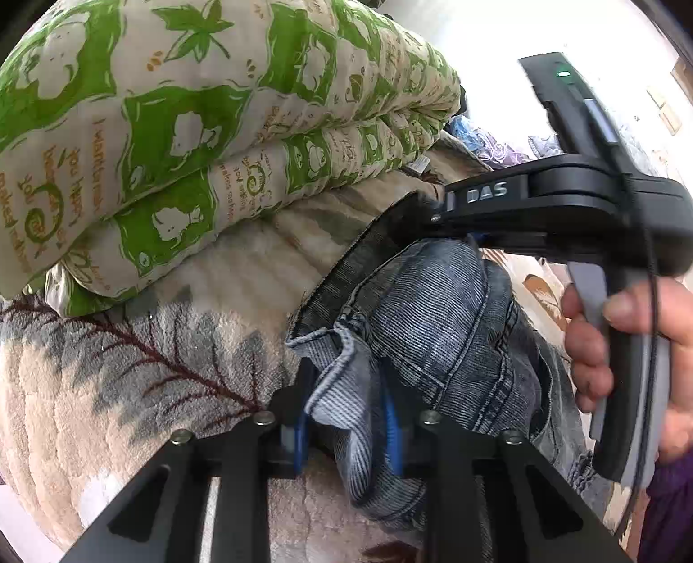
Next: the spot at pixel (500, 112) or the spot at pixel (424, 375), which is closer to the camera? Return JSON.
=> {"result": "spot at pixel (424, 375)"}
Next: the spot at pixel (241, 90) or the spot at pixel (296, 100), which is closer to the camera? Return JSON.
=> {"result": "spot at pixel (241, 90)"}
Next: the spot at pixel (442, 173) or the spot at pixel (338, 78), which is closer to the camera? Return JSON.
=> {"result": "spot at pixel (338, 78)"}
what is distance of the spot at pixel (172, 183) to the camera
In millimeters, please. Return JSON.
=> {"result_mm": 82}
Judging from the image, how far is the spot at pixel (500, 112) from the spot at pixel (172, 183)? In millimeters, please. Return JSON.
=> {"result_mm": 865}
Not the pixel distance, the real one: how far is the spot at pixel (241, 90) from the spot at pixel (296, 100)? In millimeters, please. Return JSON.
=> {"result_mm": 30}
